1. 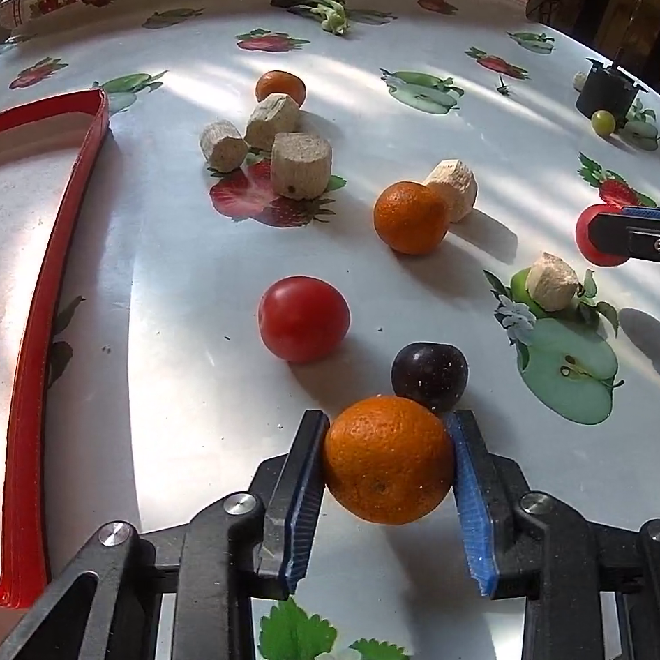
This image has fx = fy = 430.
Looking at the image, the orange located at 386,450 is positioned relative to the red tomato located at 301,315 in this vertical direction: down.
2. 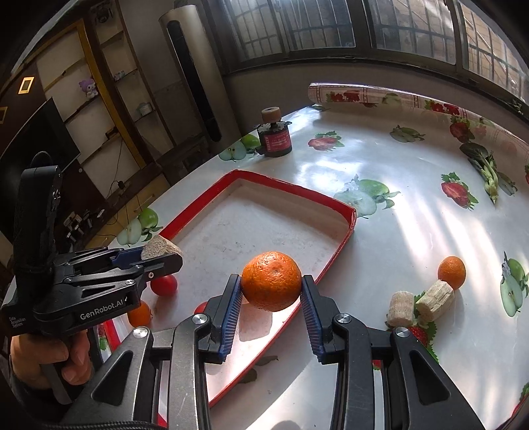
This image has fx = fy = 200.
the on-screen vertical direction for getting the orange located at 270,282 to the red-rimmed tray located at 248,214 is up
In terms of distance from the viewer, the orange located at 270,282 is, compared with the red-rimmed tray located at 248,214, closer.
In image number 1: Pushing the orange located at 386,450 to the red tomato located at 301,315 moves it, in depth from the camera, farther
